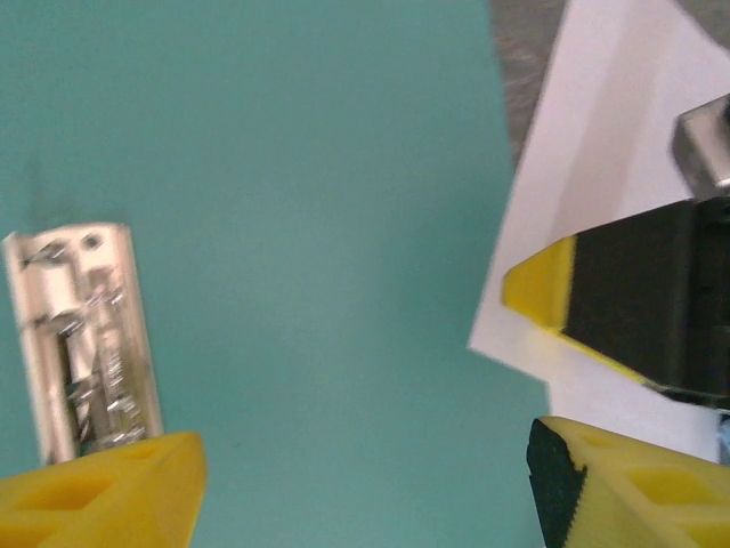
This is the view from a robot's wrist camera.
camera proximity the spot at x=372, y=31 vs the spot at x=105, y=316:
The spot at x=105, y=316
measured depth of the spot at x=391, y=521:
209 millimeters
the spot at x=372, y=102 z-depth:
214 millimeters
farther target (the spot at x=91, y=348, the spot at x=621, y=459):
The spot at x=91, y=348
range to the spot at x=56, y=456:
150 millimeters
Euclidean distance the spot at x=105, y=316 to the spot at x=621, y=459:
160 millimeters
